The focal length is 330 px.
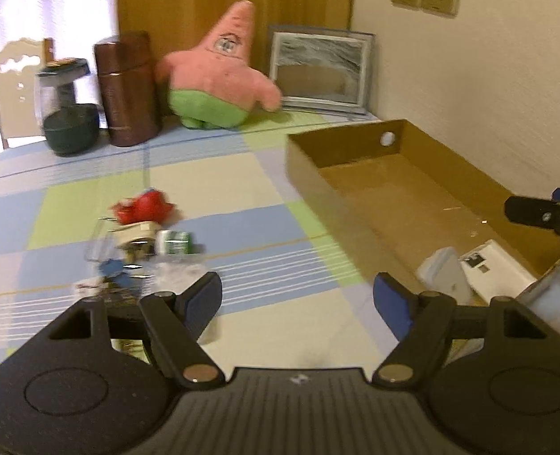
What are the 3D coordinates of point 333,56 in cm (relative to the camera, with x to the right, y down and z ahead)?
(10.5, -33.9, 59.4)

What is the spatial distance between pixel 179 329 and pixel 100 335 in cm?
2.1

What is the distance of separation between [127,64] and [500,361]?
0.586 metres

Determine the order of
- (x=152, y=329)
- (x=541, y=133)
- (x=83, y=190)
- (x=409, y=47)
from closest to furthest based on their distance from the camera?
1. (x=152, y=329)
2. (x=541, y=133)
3. (x=83, y=190)
4. (x=409, y=47)

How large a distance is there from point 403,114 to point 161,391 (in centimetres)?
63.3

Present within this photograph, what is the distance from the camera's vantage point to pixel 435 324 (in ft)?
0.255

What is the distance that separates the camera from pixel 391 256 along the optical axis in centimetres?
26.8

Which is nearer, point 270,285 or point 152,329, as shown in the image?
point 152,329

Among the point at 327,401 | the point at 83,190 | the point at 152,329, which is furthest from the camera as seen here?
the point at 83,190

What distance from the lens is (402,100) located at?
573mm

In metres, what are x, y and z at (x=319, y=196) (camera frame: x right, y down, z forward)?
(0.045, -0.035, 0.378)

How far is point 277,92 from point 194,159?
201 millimetres

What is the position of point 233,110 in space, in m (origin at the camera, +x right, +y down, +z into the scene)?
(-0.082, -0.201, 0.551)

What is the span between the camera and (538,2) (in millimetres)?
247

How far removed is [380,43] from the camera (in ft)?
1.898

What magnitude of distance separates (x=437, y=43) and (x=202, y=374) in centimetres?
57.5

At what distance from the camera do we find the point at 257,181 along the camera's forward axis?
1.526 feet

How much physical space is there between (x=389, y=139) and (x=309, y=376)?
1.652 feet

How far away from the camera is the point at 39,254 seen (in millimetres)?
335

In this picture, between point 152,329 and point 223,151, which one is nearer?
point 152,329

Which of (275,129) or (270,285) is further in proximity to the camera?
(275,129)

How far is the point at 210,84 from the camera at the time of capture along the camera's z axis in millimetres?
508

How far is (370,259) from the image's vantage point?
304mm
